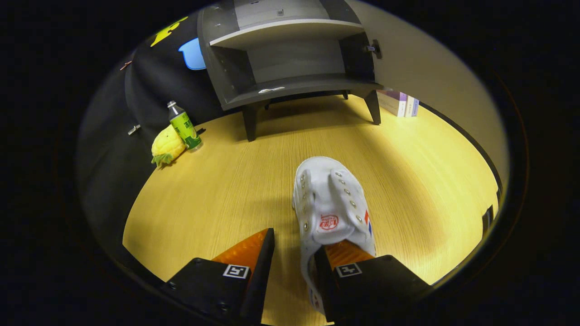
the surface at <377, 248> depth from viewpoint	0.120m
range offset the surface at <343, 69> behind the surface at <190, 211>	0.191m
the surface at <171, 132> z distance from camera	0.338m
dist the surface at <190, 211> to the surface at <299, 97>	0.609m
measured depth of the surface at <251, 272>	0.068m
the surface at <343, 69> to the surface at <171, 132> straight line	0.636m
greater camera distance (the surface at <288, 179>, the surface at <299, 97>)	the surface at <299, 97>
